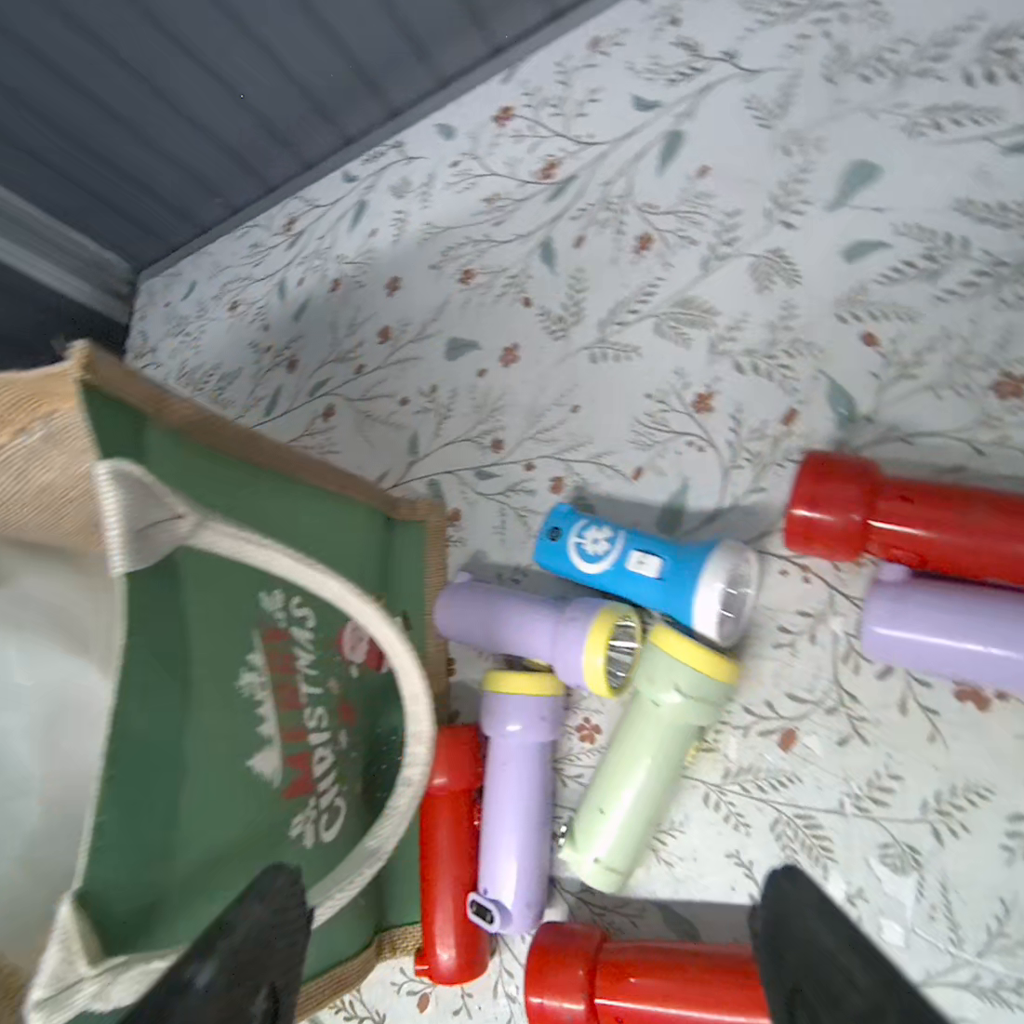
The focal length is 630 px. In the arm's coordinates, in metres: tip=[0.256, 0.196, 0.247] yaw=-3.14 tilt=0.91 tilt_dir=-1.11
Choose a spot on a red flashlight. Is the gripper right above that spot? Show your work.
Red flashlight: at (649, 991)
Going straight down, the gripper lands at: (788, 814)
Gap right in the image ~ -0.058 m
Gap up in the image ~ -0.065 m
Image right, in the arm's axes = (cos(yaw), sin(yaw)) = (cos(-3.14), sin(-3.14)) = (-1.000, -0.002)
Image up, in the arm's axes = (-sin(yaw), cos(yaw)) = (0.002, -1.000)
Move = gap right * image right + gap up * image up = -0.058 * (-1.000, -0.002) + (-0.065) * (0.002, -1.000) = (0.058, 0.065) m
New position = tip + move = (0.256, 0.196) + (0.058, 0.065) = (0.314, 0.261) m
Distance to move = sqrt(0.058**2 + 0.065**2) = 0.087 m
Lined up (within 0.02 m)? 0.087 >= 0.02, so no
